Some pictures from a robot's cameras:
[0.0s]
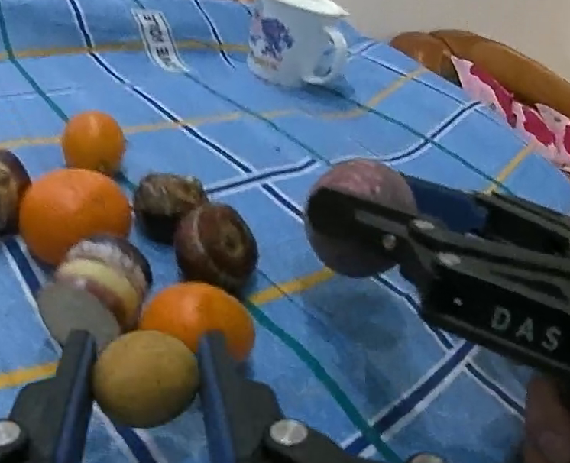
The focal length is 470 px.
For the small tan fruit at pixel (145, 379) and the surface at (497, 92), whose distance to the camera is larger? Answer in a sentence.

Looking at the small tan fruit at pixel (145, 379) and the surface at (497, 92), the one further back is the surface at (497, 92).

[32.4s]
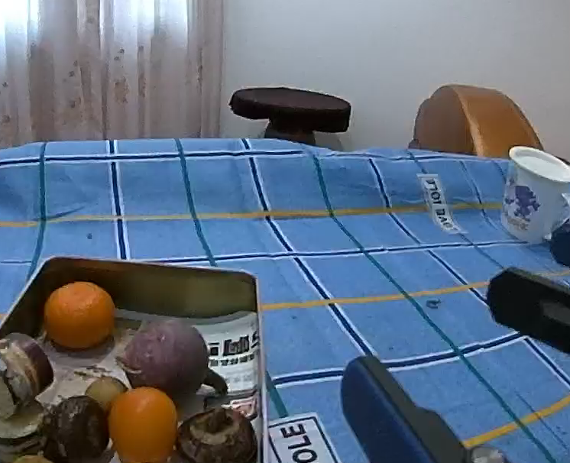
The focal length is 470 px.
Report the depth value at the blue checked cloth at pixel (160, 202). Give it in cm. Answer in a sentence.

The blue checked cloth at pixel (160, 202) lies at roughly 47.4 cm from the camera.

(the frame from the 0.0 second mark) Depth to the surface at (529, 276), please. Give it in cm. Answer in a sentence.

The image puts the surface at (529, 276) at a depth of 12.0 cm.

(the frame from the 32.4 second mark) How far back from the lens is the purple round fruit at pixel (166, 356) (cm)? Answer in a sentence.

The purple round fruit at pixel (166, 356) sits 23.2 cm from the camera.

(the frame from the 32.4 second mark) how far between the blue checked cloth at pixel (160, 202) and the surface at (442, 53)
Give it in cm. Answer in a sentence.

The 3D distance between the blue checked cloth at pixel (160, 202) and the surface at (442, 53) comes to 240.5 cm.

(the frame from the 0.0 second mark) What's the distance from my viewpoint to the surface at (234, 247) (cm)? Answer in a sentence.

The image puts the surface at (234, 247) at a depth of 19.5 cm.

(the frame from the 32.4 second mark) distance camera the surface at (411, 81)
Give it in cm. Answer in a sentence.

From where the picture was taken, the surface at (411, 81) is about 250.8 cm away.

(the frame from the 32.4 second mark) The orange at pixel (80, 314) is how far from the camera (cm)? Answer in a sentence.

The camera sees the orange at pixel (80, 314) at a depth of 26.6 cm.

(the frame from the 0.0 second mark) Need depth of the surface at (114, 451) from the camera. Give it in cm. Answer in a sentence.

The distance between the camera and the surface at (114, 451) comes out to 12.4 cm.

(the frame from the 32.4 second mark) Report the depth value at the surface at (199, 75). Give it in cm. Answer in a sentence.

The z-distance from the camera to the surface at (199, 75) is 231.0 cm.

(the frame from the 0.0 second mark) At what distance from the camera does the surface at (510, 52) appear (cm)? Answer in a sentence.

The distance from the camera to the surface at (510, 52) is 258.5 cm.

